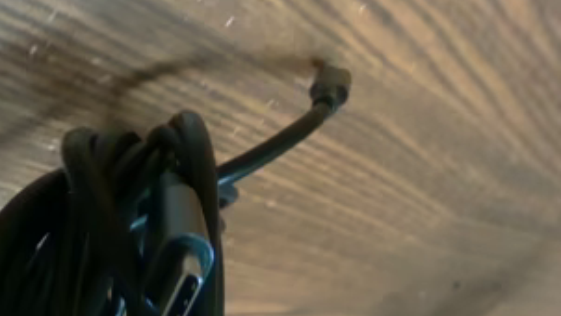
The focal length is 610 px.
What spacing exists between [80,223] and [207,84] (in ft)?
0.31

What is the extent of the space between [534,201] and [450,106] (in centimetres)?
13.0

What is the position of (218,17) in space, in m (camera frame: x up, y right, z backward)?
(0.039, -0.018, -0.174)

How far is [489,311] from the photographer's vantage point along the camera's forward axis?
0.42 meters

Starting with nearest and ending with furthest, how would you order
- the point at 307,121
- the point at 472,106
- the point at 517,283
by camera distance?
1. the point at 307,121
2. the point at 472,106
3. the point at 517,283

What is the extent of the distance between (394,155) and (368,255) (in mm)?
59

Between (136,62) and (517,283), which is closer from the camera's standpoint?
(136,62)

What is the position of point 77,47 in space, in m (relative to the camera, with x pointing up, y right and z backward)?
(0.029, -0.053, -0.154)

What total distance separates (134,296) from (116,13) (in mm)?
92

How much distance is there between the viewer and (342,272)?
28.9 cm

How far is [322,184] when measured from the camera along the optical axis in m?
0.24

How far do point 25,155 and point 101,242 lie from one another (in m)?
0.08

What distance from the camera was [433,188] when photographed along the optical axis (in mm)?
291

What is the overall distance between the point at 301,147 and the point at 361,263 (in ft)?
0.31

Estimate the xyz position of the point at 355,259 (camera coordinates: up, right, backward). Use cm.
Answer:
(-4.8, 3.5, -28.9)

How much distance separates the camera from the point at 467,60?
9.84 inches

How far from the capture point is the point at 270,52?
7.53 inches

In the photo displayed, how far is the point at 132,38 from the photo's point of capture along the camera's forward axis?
0.16 meters

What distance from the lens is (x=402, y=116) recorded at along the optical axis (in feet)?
0.81

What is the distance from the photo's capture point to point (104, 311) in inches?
3.98

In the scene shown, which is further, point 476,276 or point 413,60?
point 476,276

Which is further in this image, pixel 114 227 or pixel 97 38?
pixel 97 38

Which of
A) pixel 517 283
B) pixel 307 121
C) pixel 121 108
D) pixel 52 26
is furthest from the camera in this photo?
pixel 517 283
